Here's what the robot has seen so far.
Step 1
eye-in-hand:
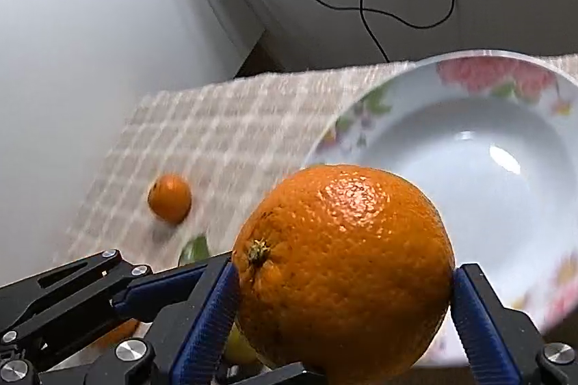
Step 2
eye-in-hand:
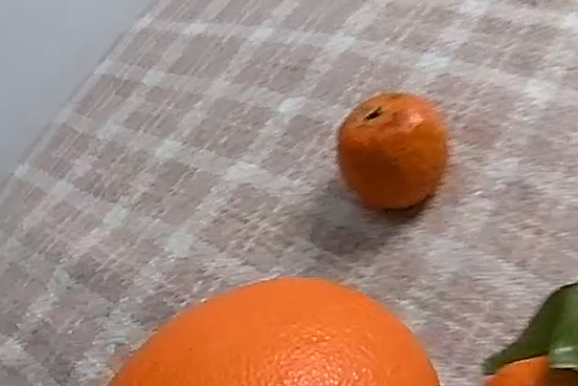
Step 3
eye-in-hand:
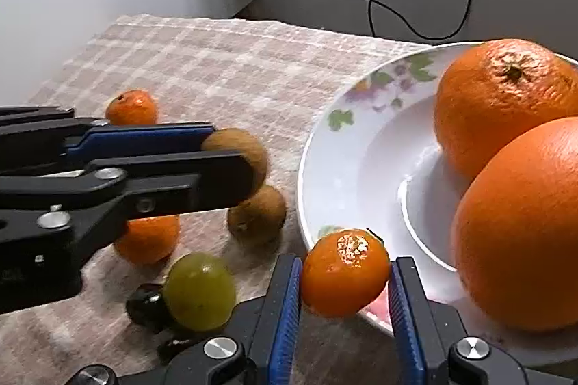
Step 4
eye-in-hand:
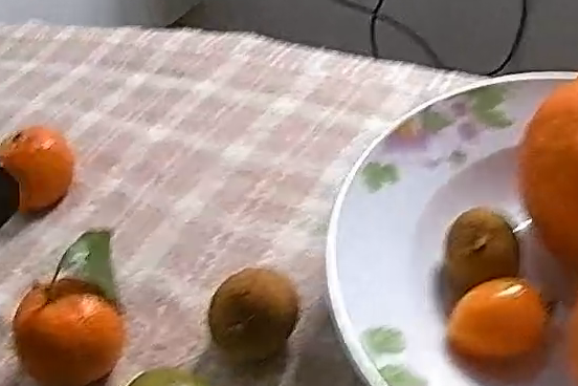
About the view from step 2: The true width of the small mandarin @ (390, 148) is 3.7 cm.
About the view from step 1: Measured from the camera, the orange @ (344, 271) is 10.4 cm away.
